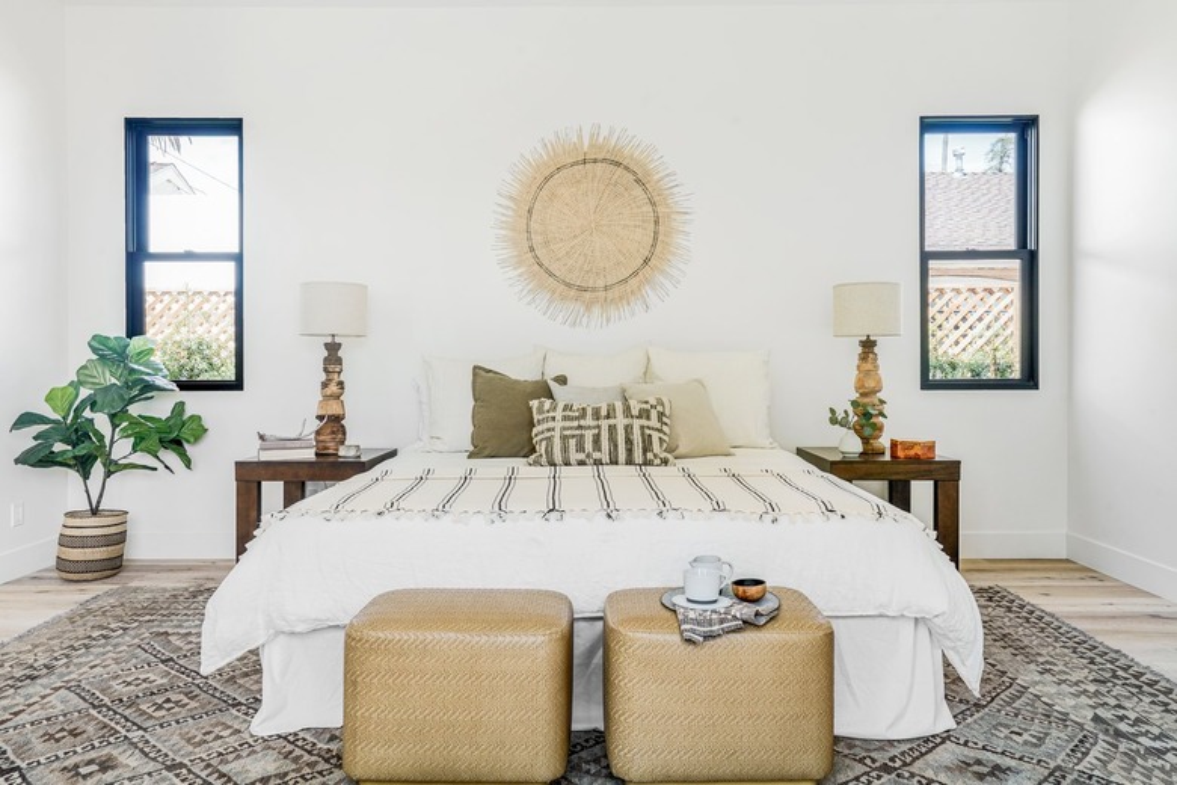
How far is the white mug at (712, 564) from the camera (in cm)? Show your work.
Edges: (695, 556), (732, 581)
Real size ≈ 10.6 cm
Size in the image = sqrt((732 - 695)^2 + (581 - 556)^2) = 45 px
Focal length ≈ 780 px
Distance = focal length * real size / size in the image = 780 * 10.6 / 45 = 183.7 cm
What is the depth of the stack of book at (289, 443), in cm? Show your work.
Edges: (257, 439), (314, 440)
Real size ≈ 26.7 cm
Size in the image = sqrt((314 - 257)^2 + (440 - 439)^2) = 57 px
Distance = focal length * real size / size in the image = 780 * 26.7 / 57 = 365.4 cm
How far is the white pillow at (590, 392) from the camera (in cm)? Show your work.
Edges: (549, 387), (623, 395)
Real size ≈ 33.2 cm
Size in the image = sqrt((623 - 549)^2 + (395 - 387)^2) = 74 px
Distance = focal length * real size / size in the image = 780 * 33.2 / 74 = 349.9 cm
